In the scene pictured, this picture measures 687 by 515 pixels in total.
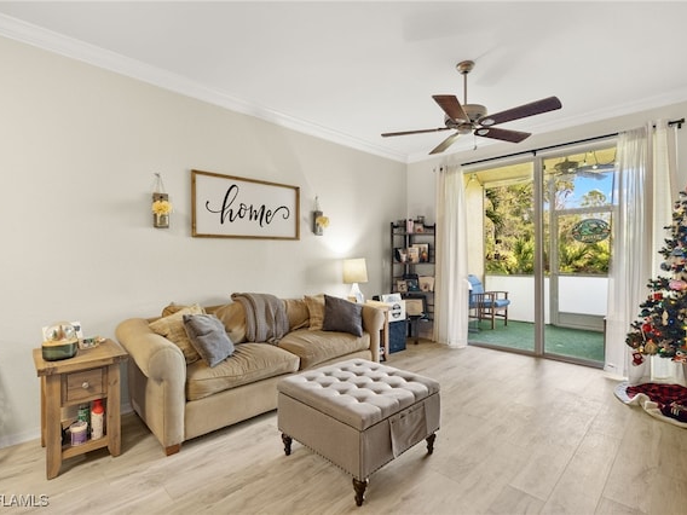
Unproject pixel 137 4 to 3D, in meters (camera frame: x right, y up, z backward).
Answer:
(-1.31, 1.61, -2.30)

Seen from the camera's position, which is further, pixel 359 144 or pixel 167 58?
pixel 359 144

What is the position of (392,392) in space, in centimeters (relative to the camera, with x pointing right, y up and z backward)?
(30, -81, -214)

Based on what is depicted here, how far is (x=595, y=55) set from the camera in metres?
2.77

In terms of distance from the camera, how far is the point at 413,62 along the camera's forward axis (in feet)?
9.55

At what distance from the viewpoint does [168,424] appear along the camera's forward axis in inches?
91.0

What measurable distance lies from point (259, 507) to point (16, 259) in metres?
2.34

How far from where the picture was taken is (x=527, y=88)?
3.33 m

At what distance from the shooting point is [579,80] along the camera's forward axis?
10.5 feet

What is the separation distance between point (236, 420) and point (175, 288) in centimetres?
133

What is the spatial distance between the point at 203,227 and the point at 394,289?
121 inches

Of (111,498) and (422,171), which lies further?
(422,171)

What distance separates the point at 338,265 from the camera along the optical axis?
4691 mm

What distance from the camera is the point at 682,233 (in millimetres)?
2925

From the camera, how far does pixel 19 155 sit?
8.35ft

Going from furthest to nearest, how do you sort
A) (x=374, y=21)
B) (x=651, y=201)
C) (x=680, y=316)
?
(x=651, y=201) > (x=680, y=316) > (x=374, y=21)

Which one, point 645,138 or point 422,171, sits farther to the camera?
point 422,171

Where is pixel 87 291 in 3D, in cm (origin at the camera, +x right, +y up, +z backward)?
(-198, -27, -281)

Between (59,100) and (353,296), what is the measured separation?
336cm

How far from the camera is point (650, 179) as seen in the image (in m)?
3.45

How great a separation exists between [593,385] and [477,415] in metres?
1.51

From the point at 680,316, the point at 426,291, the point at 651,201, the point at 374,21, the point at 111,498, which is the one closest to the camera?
the point at 111,498

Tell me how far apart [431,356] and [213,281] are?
2.77 metres
